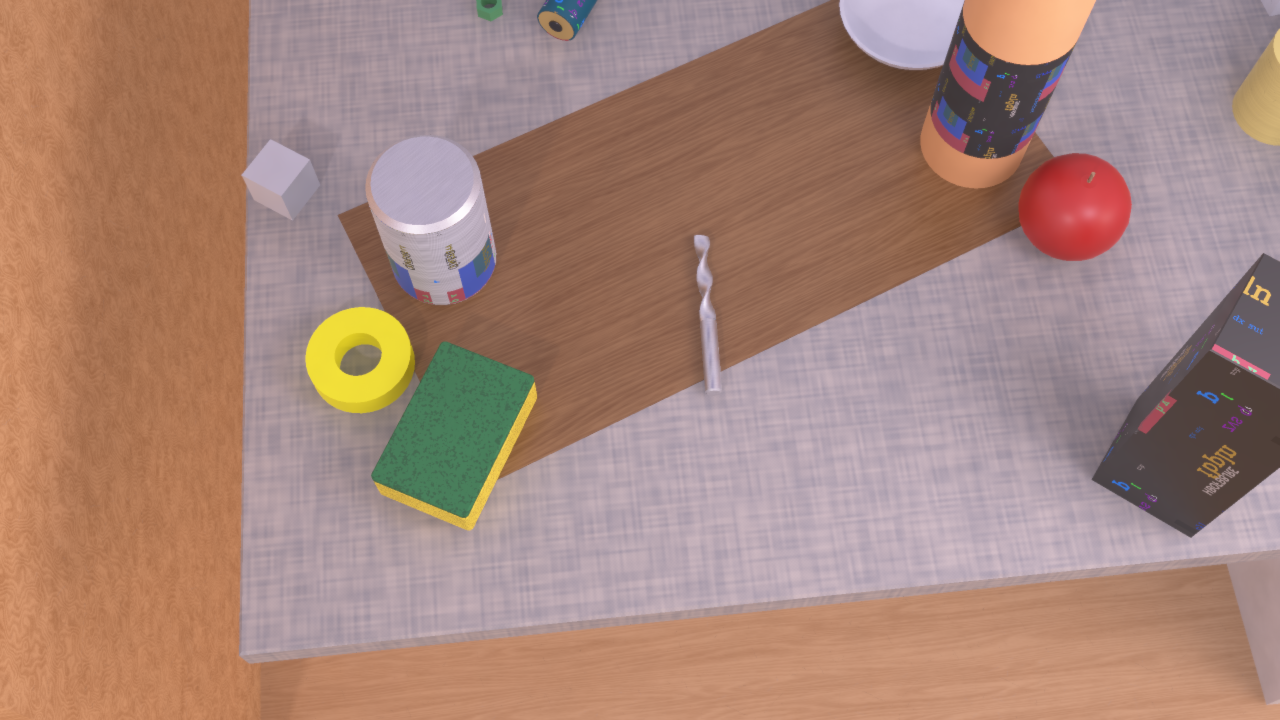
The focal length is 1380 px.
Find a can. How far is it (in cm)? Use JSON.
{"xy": [432, 218], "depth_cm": 87.0}
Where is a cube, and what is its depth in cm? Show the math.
Location: (281, 179)
Edge pixels: (255, 159), (307, 199)
Size in the image = √((307 - 255)² + (199 - 159)²) = 66 px
True size ≈ 4.5 cm
Depth = focal length · true size / size in the image = 1380 · 4.5 / 66 = 94.1 cm
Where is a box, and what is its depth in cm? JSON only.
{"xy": [1207, 413], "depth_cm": 77.1}
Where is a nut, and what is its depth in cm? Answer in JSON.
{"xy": [489, 12], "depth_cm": 105.9}
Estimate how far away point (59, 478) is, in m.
1.022
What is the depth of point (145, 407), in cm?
123.5
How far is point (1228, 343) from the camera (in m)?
0.724
